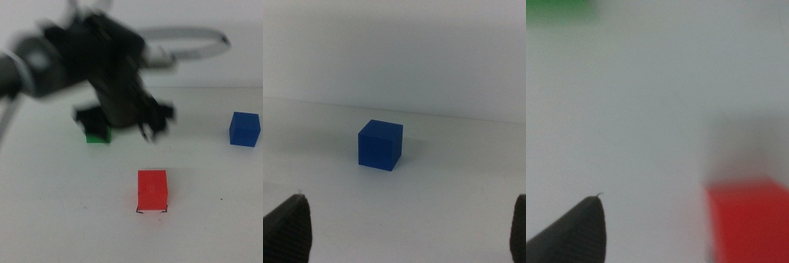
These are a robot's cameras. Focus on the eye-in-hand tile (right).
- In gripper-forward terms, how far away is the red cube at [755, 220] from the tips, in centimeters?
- 6.2 centimeters
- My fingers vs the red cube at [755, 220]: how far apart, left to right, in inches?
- 1.2 inches to the right
